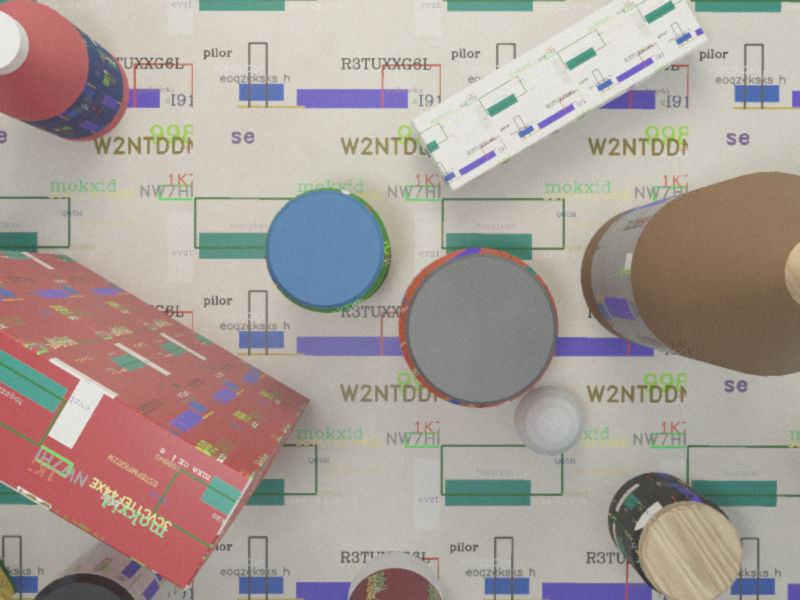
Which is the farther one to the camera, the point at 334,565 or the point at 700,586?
the point at 334,565

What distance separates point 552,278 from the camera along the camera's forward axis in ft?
2.35

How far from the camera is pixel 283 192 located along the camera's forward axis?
71.5 centimetres

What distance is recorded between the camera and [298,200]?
0.58 meters

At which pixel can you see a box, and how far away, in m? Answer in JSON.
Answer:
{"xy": [554, 86], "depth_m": 0.676}

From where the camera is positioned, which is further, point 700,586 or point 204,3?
point 204,3

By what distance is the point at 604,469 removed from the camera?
0.72 m

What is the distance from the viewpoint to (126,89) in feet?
2.32

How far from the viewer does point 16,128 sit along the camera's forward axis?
71.4 centimetres

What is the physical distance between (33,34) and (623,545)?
43.5 centimetres

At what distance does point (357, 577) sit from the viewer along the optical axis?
27.59 inches

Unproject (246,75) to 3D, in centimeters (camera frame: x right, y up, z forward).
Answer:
(-9.7, 14.2, 71.3)

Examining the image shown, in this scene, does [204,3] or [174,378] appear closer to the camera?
[174,378]

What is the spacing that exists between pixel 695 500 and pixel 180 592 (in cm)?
31.7

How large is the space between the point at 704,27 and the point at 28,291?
44.3 cm

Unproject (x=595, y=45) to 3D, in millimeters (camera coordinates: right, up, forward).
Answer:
(117, 153, 676)

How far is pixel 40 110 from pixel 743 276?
14.78 inches

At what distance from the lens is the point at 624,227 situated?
61.9 centimetres
